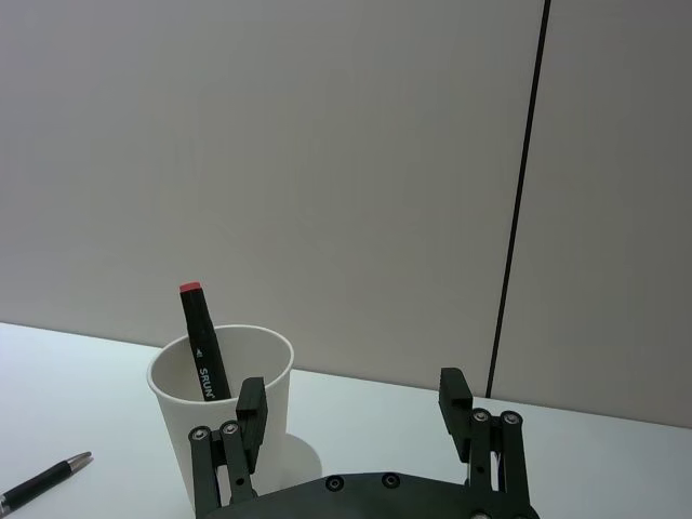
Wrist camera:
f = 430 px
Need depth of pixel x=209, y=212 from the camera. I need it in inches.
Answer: Approximately 16.0 inches.
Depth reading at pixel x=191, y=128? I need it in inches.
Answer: Approximately 15.0 inches.
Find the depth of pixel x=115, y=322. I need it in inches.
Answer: Approximately 19.1 inches.
